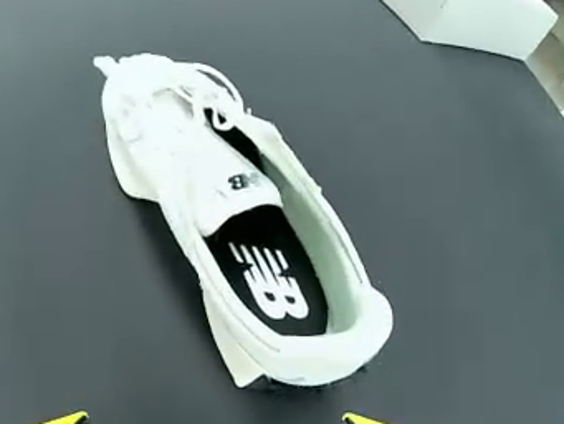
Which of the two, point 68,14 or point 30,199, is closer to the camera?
point 30,199

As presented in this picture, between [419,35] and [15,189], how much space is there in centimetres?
53.0

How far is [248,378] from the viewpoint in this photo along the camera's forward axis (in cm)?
19.9

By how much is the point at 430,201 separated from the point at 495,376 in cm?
17.1

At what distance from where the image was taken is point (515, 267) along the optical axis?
0.302m

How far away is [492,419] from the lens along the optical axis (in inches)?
9.13

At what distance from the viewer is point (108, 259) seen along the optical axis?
23.5cm

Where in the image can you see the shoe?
(227,226)

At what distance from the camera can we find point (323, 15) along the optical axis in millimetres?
415

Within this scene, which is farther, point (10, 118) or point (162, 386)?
point (10, 118)

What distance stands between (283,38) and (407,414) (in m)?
0.394

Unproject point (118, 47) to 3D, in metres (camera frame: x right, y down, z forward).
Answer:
(-0.173, -0.201, 0.339)

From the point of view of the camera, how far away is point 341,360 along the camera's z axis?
0.493 feet

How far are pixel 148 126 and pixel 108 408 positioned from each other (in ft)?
0.629

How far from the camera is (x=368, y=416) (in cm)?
21.8

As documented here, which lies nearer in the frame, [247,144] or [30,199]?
[247,144]

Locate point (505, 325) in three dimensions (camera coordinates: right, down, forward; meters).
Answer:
(0.220, 0.090, 0.272)

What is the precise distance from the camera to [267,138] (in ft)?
0.628
